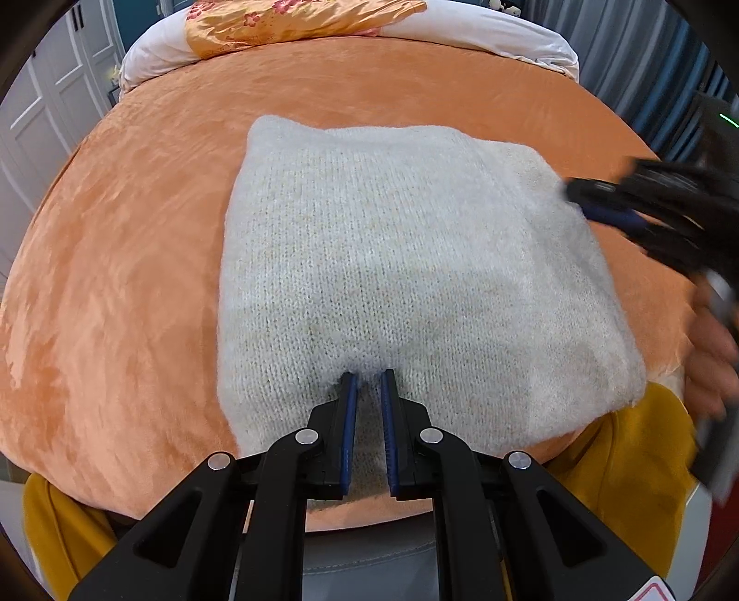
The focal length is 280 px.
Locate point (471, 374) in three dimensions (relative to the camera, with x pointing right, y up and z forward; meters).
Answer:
(0.046, -0.030, 0.122)

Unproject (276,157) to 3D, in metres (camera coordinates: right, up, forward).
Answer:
(-0.060, 0.095, 0.156)

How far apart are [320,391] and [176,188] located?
0.945ft

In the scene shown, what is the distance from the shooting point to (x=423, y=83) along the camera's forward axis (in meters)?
0.370

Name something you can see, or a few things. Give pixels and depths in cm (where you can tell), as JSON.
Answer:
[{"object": "orange bed cover", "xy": [116, 277]}, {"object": "pale grey knitted sweater", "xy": [392, 240], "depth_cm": 13.6}, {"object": "orange flowered pillow", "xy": [287, 18]}]

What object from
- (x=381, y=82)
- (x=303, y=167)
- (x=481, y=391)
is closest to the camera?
(x=481, y=391)

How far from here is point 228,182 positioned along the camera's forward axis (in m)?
0.242

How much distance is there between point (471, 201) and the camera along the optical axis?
0.509 ft

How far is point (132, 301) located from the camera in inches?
7.12

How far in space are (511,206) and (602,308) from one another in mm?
88

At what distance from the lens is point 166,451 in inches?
5.34

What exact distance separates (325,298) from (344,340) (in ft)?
0.066

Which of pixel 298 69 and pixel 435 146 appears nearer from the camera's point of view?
pixel 435 146

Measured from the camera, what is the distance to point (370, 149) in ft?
0.548

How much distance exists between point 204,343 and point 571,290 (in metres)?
0.239

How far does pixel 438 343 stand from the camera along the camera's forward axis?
4.85 inches

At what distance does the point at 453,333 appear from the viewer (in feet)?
0.409

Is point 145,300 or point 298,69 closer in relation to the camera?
point 145,300
